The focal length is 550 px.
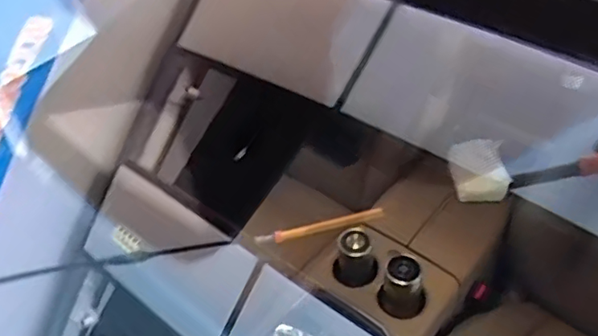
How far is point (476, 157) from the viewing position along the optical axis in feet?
4.104

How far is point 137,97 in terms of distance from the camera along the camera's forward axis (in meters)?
1.960

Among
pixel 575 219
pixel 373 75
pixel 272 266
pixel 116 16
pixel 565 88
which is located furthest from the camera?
pixel 116 16

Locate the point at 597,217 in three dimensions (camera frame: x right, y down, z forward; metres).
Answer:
(0.671, 0.111, 1.241)

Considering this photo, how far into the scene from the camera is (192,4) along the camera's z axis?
182.3 centimetres

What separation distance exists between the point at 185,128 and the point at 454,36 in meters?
1.062

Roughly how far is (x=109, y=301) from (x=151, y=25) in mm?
952

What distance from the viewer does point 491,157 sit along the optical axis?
123.0 cm

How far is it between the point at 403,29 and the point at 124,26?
106.2cm

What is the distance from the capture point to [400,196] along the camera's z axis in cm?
142.7

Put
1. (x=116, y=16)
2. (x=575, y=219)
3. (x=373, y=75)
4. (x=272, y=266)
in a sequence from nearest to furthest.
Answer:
(x=575, y=219), (x=373, y=75), (x=272, y=266), (x=116, y=16)

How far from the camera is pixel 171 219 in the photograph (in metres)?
1.907

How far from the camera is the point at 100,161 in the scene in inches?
77.44

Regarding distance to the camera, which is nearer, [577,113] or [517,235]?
[577,113]

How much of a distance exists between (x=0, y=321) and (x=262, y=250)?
89.7cm

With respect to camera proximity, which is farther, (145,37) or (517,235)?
(145,37)

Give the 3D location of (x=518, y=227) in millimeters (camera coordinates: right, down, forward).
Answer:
(539, 147, 1354)

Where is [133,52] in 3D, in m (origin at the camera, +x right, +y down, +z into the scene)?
(-0.570, -0.398, 1.904)

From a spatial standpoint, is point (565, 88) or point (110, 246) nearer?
point (565, 88)

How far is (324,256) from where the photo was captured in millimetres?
1541

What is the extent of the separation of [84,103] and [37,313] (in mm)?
723

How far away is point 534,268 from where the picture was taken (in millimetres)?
1385

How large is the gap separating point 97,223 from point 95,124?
0.351 metres
